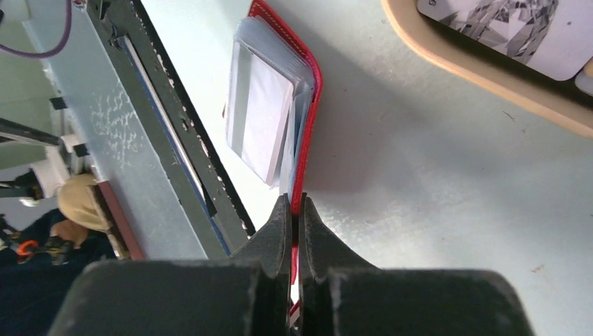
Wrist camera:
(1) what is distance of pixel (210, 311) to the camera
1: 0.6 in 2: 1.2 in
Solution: 2
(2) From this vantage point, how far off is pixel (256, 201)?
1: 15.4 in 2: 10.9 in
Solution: 2
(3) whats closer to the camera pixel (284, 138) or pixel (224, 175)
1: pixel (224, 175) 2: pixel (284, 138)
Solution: 2
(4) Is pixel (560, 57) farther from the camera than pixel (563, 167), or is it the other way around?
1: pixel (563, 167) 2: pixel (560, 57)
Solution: 1
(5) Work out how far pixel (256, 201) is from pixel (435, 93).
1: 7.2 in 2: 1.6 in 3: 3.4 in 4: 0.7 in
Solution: 1
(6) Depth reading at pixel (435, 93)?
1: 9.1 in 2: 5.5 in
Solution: 2
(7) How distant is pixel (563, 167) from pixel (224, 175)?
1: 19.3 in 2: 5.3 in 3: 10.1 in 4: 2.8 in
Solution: 3
